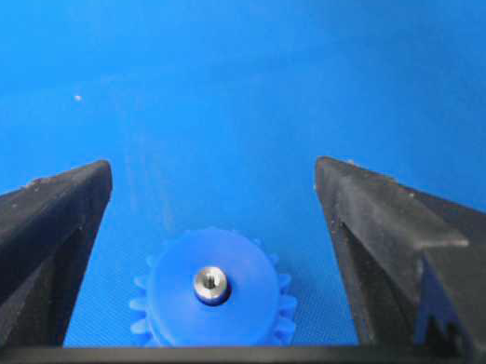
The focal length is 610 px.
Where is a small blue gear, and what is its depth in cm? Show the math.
Pixel: (253, 315)
Edges: (138, 288), (288, 286)
Size in the image = √((288 − 138)² + (288 − 286)²) = 150 px
Physical size ≈ 5.5 cm
Distance from the camera = focal length × physical size ÷ size in the image = 610 × 5.5 ÷ 150 = 22.4 cm
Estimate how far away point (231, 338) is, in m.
0.200
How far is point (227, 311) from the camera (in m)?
0.205
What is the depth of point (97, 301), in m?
0.257
